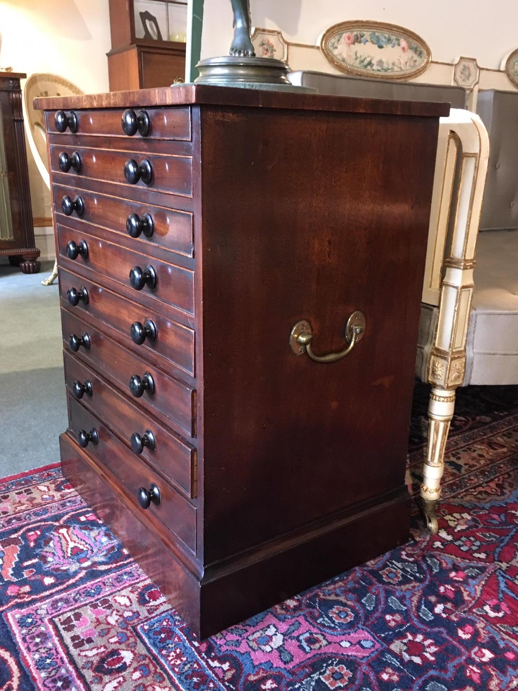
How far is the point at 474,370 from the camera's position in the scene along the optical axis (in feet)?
4.14

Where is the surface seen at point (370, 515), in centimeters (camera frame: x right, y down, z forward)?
(21, 32, 118)

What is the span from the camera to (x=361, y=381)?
1099 millimetres

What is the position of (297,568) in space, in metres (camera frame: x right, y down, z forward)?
(0.07, 0.39, 1.10)

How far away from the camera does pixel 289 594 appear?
1103 millimetres

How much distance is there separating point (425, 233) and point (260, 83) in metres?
0.38

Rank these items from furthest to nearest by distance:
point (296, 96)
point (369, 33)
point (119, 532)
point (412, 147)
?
point (369, 33) > point (119, 532) > point (412, 147) > point (296, 96)

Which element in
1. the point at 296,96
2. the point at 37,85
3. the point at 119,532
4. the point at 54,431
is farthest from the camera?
the point at 37,85

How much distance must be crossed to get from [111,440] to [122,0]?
3066 millimetres

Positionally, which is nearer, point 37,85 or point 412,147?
point 412,147

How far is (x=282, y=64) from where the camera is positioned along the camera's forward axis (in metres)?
1.04

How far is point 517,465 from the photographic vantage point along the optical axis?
1.59 metres

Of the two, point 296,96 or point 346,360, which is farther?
point 346,360

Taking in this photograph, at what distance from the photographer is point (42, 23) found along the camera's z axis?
355 cm

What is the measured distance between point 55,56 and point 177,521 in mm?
3398

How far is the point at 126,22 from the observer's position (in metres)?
3.43

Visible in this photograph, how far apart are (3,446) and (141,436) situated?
2.38ft

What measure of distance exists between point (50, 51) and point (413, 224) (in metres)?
3.28

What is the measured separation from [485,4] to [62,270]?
6.34ft

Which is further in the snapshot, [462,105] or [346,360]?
[462,105]

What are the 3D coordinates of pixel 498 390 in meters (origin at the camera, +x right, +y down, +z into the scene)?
(0.79, 0.15, 2.06)

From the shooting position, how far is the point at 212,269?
854mm

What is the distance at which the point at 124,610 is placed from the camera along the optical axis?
107 centimetres
